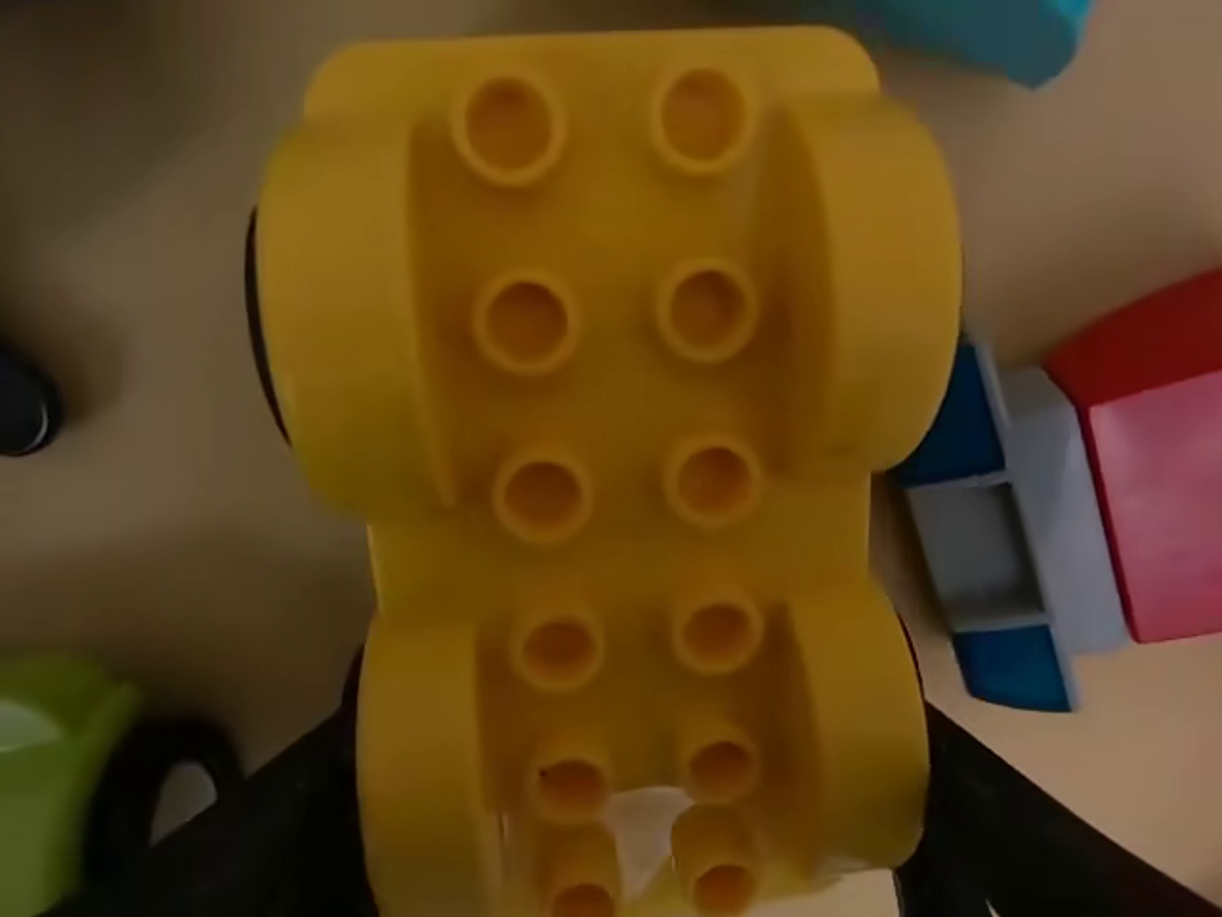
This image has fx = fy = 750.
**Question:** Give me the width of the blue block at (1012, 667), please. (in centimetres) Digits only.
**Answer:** 1.2

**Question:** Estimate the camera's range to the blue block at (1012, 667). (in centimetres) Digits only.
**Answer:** 9.5

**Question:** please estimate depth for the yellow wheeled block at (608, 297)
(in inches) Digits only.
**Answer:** 2.6

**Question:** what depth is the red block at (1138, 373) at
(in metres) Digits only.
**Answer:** 0.080

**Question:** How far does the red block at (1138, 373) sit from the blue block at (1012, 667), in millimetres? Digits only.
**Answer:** 39

